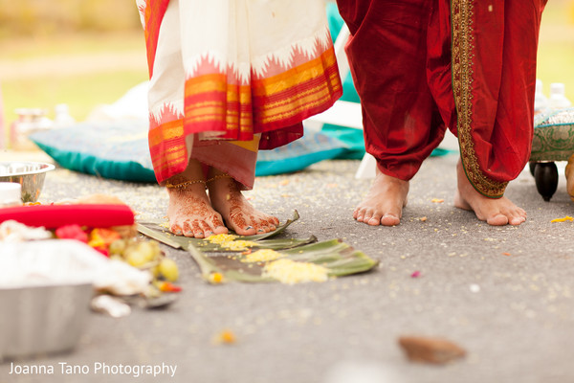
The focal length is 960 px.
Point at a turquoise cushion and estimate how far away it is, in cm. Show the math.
Position in the image: (136, 160)
Opposite edges: (30, 137), (348, 148)
Apparent size = sqrt((348 - 30)**2 + (148 - 137)**2) = 318 px
Physical size ~ 75.0 cm
Depth = focal length * physical size / apparent size = 960 * 75.0 / 318 = 226.4 cm
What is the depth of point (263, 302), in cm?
123.8
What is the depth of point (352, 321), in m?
1.182
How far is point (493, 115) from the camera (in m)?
1.597
